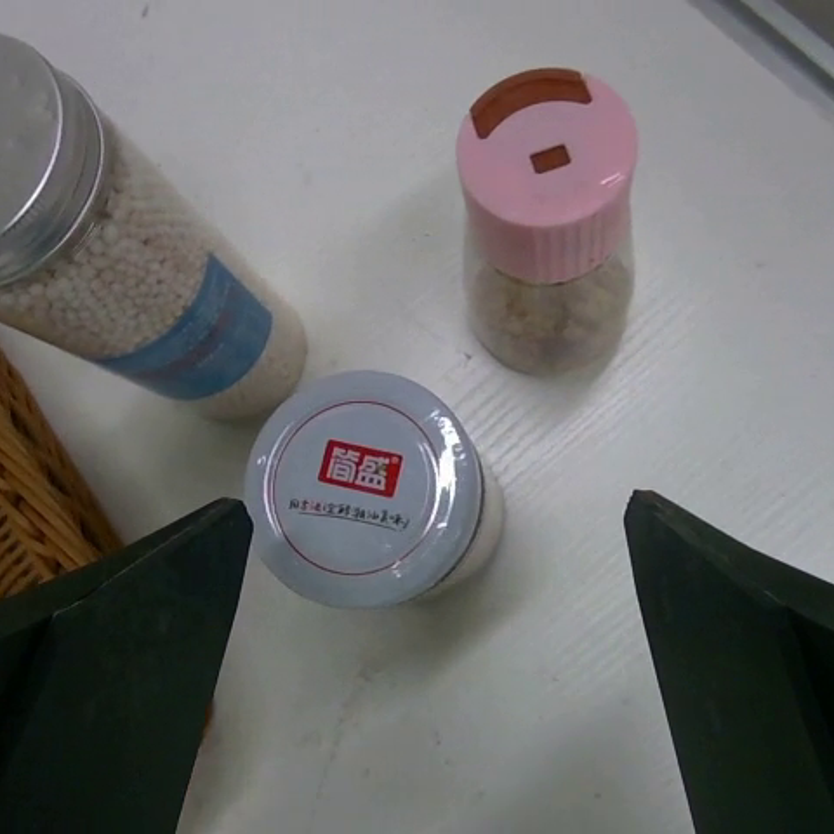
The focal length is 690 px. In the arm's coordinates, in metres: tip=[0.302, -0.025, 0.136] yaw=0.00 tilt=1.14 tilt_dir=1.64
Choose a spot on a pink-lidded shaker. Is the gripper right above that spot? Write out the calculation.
Pink-lidded shaker: pixel (546, 148)
Going straight down, the gripper lands at: (450, 522)
Gap right in the picture ≈ 0.028 m
Gap up in the picture ≈ 0.092 m
Picture right, in the arm's axes = (cos(yaw), sin(yaw)) = (cos(0.00), sin(0.00)) = (1.000, 0.000)
Picture up, in the arm's axes = (-sin(yaw), cos(yaw)) = (0.000, 1.000)
Move = gap right · picture right + gap up · picture up = 0.028 · (1.000, 0.000) + 0.092 · (0.000, 1.000) = (0.028, 0.092) m
Goal = tip + move = (0.302, -0.025) + (0.028, 0.092) = (0.330, 0.067) m
Distance to move = √(0.028² + 0.092²) = 0.096 m
Lined up (within 0.02 m)? 0.096 ≥ 0.02, so no
